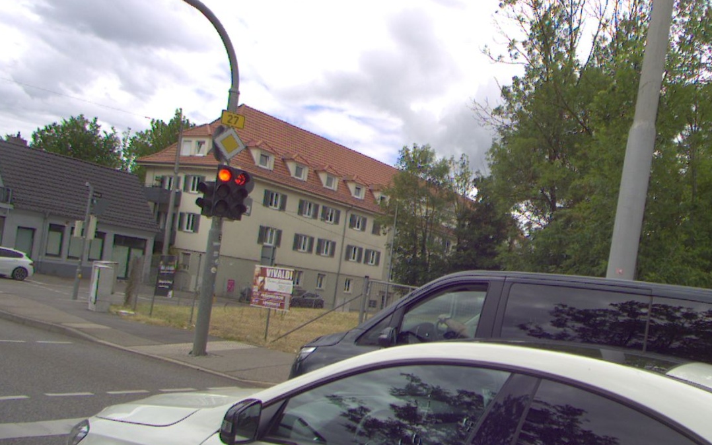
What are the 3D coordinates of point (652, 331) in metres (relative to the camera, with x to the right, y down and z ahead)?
(1.99, 0.69, 4.09)

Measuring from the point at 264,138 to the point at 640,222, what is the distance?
165 feet

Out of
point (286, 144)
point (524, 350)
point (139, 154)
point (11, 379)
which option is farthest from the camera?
point (139, 154)

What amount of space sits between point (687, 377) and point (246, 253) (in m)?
52.1

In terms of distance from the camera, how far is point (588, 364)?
1908mm

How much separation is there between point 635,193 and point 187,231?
155 feet

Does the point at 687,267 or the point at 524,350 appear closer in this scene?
the point at 524,350

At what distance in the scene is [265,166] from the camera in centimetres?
5513

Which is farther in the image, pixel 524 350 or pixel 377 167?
pixel 377 167

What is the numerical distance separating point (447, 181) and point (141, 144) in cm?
3554

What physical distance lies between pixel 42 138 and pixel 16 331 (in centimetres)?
4509

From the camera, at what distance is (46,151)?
54638 millimetres

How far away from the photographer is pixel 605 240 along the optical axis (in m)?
11.2

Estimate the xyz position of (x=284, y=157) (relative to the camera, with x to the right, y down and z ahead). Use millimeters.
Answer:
(-5715, -5120, 57919)

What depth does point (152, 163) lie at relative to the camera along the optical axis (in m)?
55.7

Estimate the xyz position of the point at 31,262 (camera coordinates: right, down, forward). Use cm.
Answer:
(-1583, 211, 3549)

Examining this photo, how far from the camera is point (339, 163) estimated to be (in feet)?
214

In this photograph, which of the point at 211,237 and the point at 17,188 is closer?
the point at 17,188

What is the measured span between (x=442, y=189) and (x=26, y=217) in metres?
24.9

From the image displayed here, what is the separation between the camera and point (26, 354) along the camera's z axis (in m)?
10.3

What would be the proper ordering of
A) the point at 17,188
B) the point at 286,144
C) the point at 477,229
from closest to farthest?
the point at 17,188, the point at 477,229, the point at 286,144

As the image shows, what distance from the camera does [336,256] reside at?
6107 cm

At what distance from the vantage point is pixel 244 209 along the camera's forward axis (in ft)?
39.1
